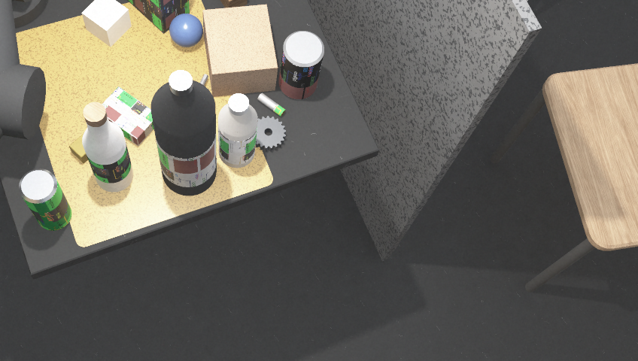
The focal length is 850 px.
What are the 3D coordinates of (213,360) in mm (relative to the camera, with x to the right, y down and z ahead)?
(-266, 454, 2132)

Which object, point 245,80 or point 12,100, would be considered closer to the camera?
point 12,100

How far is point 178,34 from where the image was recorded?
4.629 feet

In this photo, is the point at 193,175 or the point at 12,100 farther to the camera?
the point at 193,175

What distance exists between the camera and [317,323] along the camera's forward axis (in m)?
2.195

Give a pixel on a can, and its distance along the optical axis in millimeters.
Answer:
(300,65), 1331 millimeters

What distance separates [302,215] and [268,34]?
0.969 m

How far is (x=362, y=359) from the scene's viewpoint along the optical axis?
2.172m

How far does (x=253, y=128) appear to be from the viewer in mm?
1273

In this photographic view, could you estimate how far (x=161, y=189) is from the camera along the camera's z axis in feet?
4.453

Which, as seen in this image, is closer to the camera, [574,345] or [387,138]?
[387,138]

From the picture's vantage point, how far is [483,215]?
2.354 m

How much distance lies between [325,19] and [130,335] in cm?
92.4

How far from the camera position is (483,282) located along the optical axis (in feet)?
7.490

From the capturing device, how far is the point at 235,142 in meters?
1.289

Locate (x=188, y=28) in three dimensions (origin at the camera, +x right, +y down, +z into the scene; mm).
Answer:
(-217, -252, 1408)

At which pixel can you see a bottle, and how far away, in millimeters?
[185, 134], 1141 millimeters

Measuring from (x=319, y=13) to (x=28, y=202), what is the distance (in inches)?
41.30

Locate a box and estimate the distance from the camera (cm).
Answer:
(239, 50), 137.2 cm

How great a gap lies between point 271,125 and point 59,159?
1.137ft

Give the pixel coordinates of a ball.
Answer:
[186, 30]
